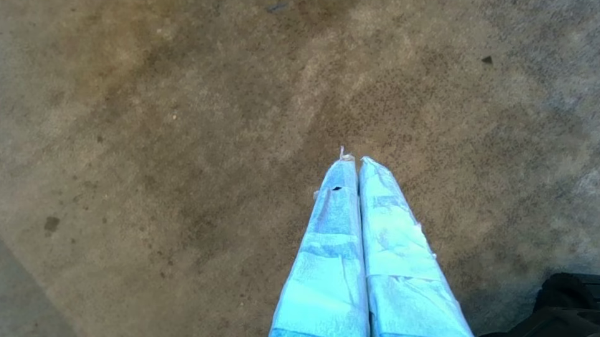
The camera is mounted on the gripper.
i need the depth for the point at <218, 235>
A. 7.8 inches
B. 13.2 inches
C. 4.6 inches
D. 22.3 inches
D
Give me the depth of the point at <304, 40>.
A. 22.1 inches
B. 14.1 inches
A
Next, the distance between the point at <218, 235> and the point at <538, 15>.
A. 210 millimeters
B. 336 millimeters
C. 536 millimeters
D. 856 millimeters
C
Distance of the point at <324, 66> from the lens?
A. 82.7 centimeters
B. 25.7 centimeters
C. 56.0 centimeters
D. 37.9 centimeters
C
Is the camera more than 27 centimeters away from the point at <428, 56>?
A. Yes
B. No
A
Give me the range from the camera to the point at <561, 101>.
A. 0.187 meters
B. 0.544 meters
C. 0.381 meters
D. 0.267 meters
B
